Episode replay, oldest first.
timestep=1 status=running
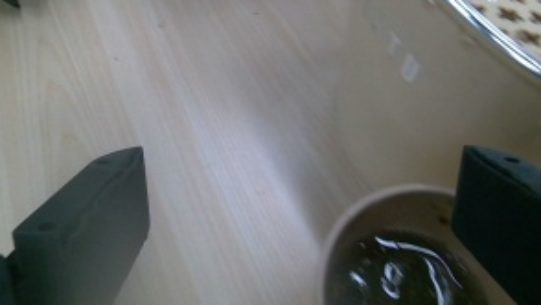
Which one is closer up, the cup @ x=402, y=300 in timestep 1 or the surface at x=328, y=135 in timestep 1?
The cup @ x=402, y=300 in timestep 1.
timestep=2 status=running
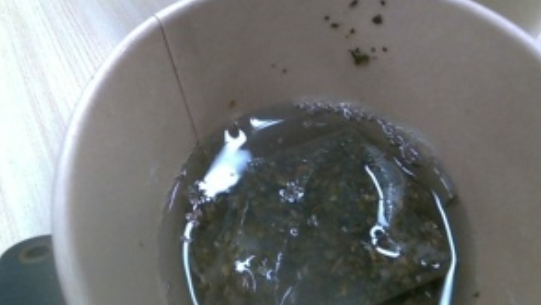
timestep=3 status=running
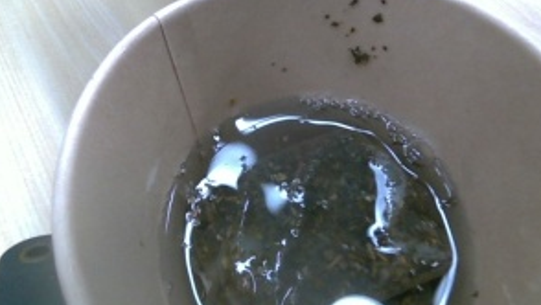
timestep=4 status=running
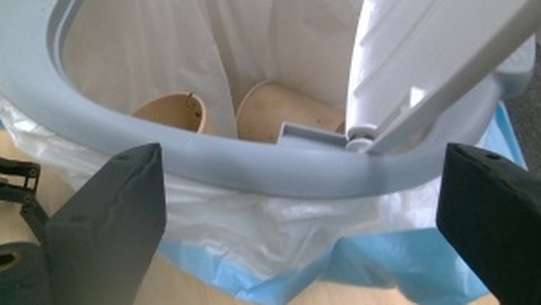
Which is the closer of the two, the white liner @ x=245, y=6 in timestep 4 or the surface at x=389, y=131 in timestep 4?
The surface at x=389, y=131 in timestep 4.
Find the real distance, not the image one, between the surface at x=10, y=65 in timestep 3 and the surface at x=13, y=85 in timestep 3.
Around 0.6 in.
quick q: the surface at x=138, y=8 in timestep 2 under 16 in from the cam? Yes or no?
Yes.
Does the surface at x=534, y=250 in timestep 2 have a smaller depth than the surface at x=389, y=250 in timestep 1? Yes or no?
Yes.
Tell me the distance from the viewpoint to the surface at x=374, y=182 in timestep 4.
Around 5.0 in.
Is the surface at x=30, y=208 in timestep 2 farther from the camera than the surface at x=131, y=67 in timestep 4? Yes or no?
No.
